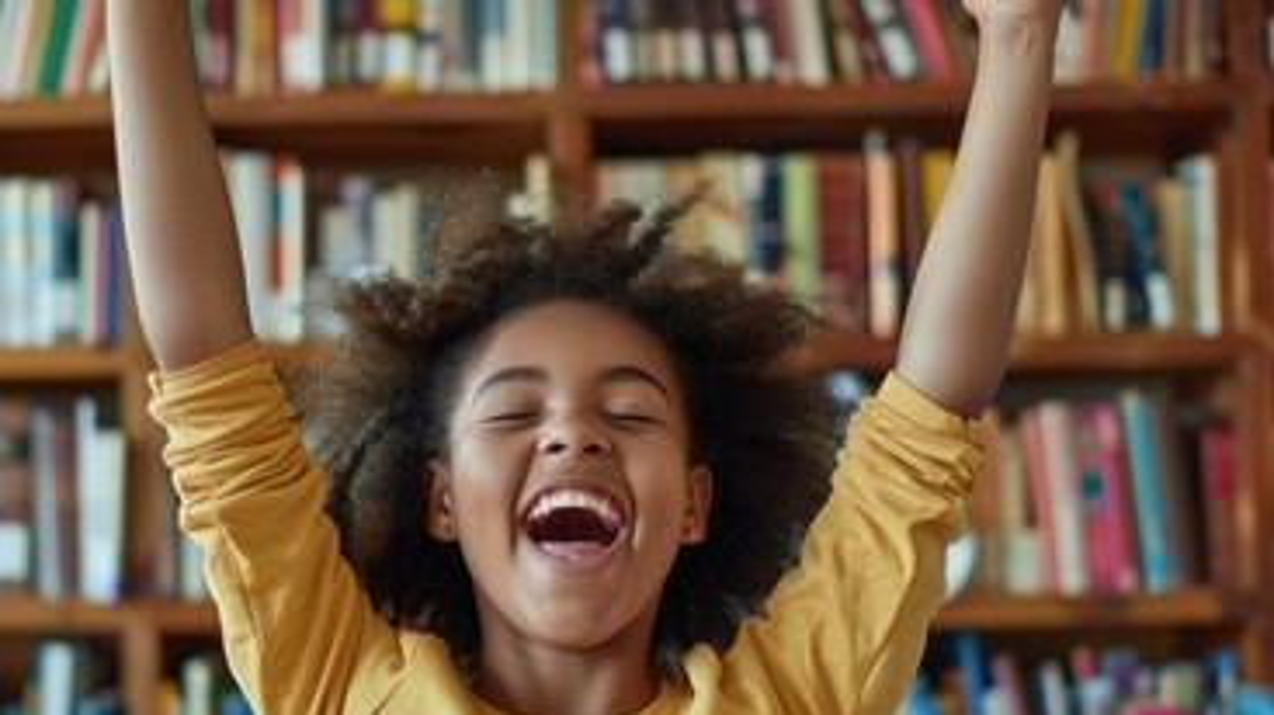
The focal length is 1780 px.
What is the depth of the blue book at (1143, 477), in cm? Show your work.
Edges: (1133, 388), (1159, 590)
Actual size ≈ 24.3 cm
Size in pixels = sqrt((1159 - 1133)^2 + (590 - 388)^2) = 204 px
Depth = focal length * actual size / size in pixels = 1780 * 24.3 / 204 = 212.0 cm
